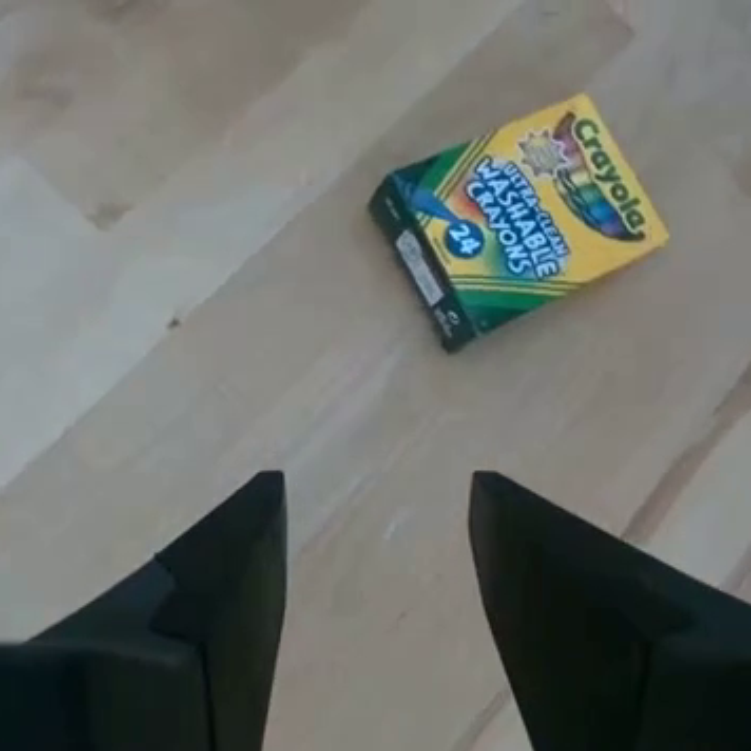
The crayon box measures 2.7in across.
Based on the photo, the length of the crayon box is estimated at 4.0in.
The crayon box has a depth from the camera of 10.4in.
